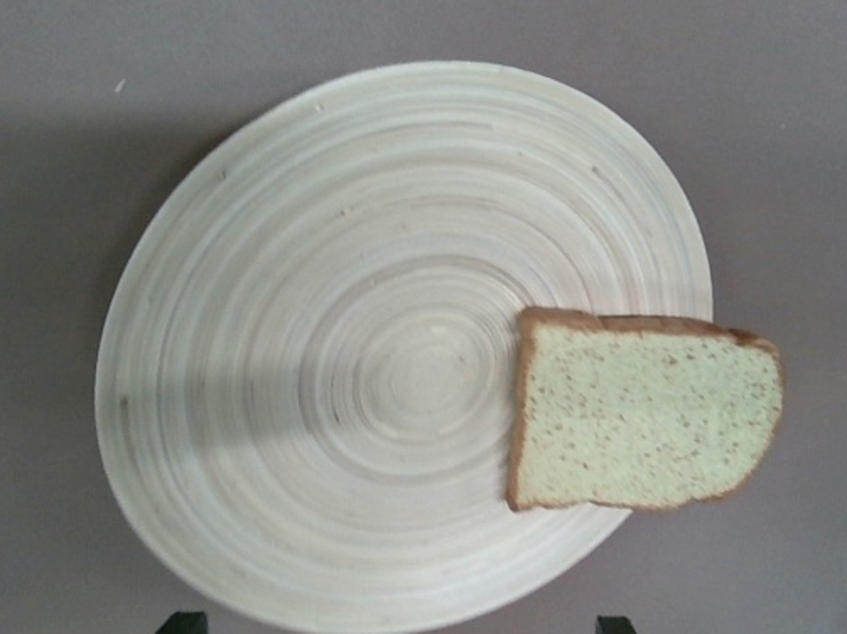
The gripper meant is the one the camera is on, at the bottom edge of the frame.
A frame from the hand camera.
How far apart are the fingertips and the plate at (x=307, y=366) in centimetres? Number only.
Answer:
17.2
State the distance between the gripper fingertips and the bread. [centimetres] Number only.
Answer:
21.7
